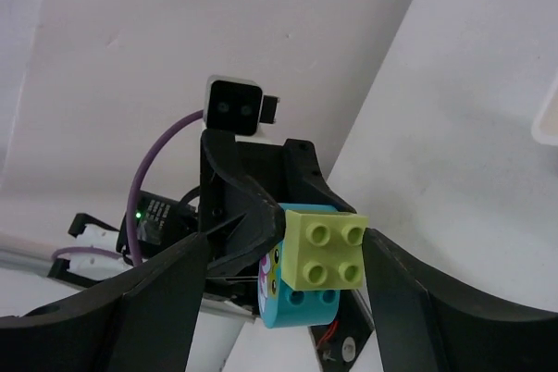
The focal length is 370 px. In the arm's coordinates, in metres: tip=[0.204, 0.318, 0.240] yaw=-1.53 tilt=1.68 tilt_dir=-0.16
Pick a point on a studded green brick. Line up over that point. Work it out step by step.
Studded green brick: pixel (321, 253)
Spot straight below the gripper: (300, 243)
Error right in the picture ≈ 0.001 m
Error up in the picture ≈ -0.003 m
Picture right, in the arm's axes = (cos(yaw), sin(yaw)) = (cos(-1.53), sin(-1.53)) = (0.041, -0.999)
Picture up, in the arm's axes = (-sin(yaw), cos(yaw)) = (0.999, 0.041)
Move = error right × picture right + error up × picture up = 0.001 × (0.041, -0.999) + (-0.003) × (0.999, 0.041) = (-0.003, -0.001) m
Target = tip + move = (0.204, 0.318) + (-0.003, -0.001) = (0.201, 0.317) m
Length of the move = √((-0.003)² + (-0.001)²) = 0.003 m
Lined up before moving (within 0.02 m)? 0.003 < 0.02, so yes
